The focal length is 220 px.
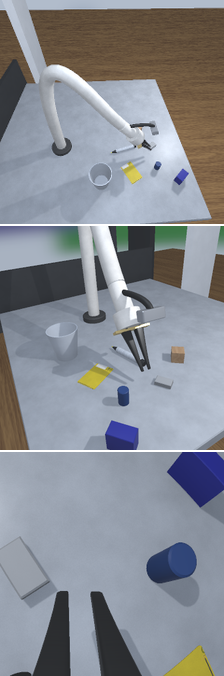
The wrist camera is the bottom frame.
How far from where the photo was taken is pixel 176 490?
0.202m

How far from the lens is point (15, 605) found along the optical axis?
0.476 feet

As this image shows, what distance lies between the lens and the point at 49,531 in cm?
16.1

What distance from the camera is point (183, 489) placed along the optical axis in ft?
0.671

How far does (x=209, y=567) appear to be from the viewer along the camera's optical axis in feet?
0.641

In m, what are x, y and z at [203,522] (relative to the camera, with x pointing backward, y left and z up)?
(-0.203, -0.093, 0.038)

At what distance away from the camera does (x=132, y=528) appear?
0.592ft

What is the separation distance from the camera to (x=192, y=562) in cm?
14.5

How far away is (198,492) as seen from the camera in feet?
0.631

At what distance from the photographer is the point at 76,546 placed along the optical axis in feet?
0.542
